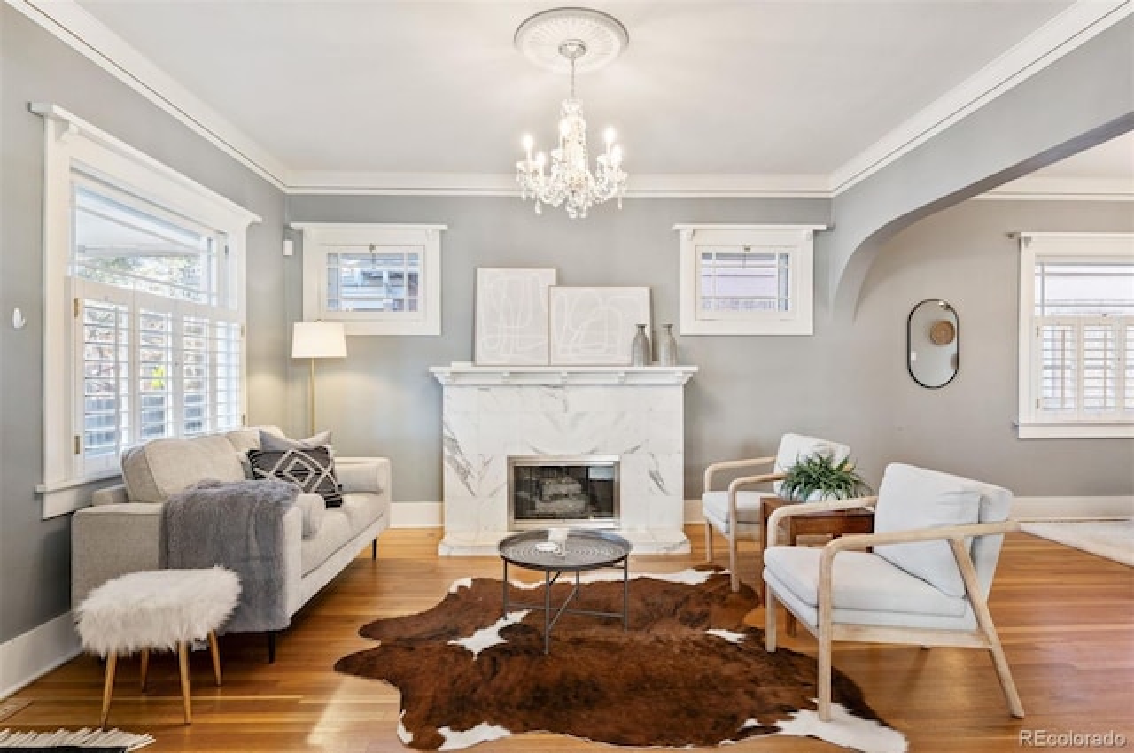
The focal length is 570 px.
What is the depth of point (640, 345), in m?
4.520
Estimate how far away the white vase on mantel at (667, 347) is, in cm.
456.6
